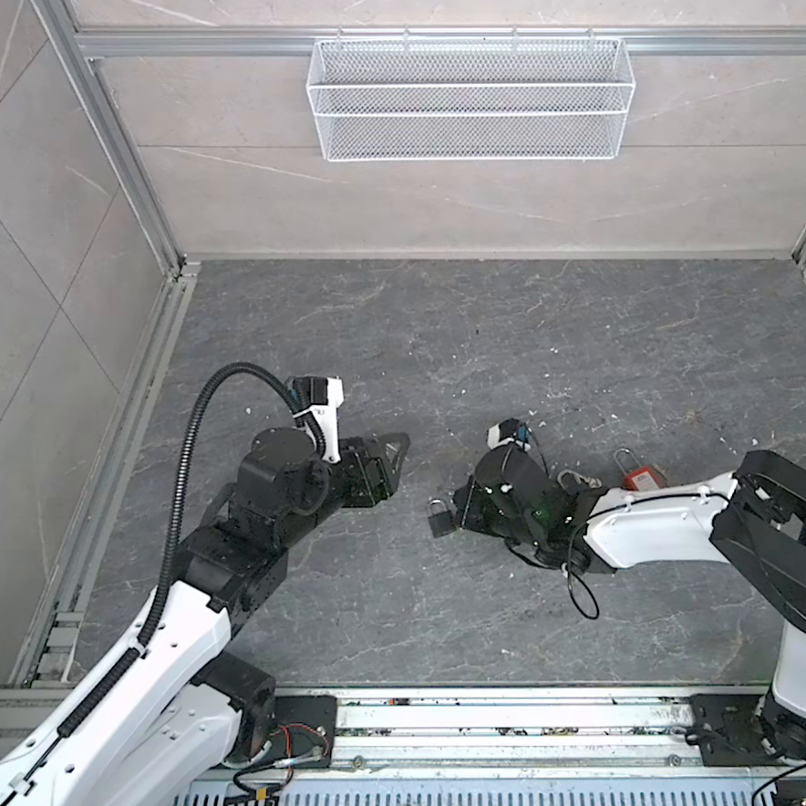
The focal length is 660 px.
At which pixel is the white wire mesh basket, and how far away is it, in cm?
(374, 108), 102.3 cm
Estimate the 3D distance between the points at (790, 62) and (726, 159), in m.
0.17
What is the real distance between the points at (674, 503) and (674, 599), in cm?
34.8
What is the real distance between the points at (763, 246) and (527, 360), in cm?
54.4
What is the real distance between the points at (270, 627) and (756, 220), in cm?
103.8
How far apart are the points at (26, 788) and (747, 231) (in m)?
1.24
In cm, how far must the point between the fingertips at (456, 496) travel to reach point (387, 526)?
10.1
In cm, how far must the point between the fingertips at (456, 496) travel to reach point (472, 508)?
10.6
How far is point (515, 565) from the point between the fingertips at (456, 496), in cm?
11.9
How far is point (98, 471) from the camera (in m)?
1.01
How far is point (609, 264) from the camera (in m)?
1.22
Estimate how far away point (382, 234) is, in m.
1.24
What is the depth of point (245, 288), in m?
1.19
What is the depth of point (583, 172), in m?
1.12
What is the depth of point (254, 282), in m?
1.20
